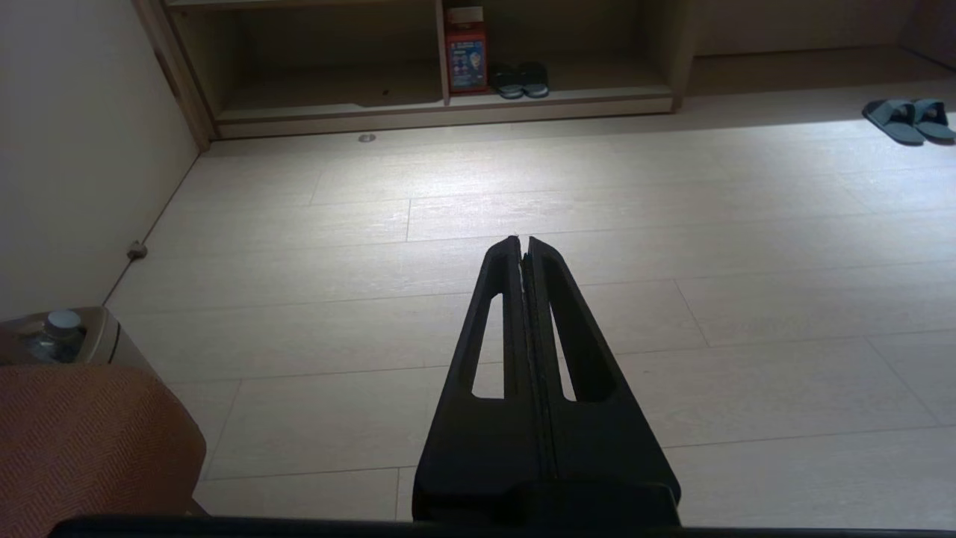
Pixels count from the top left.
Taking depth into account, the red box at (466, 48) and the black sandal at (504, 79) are eighteen centimetres apart.
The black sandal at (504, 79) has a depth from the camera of one hundred seventy-three centimetres.
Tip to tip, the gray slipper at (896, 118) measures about nineteen centimetres.
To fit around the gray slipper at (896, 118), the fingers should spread thirteen centimetres.
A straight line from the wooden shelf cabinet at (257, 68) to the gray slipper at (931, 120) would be two hundred forty-three centimetres long.
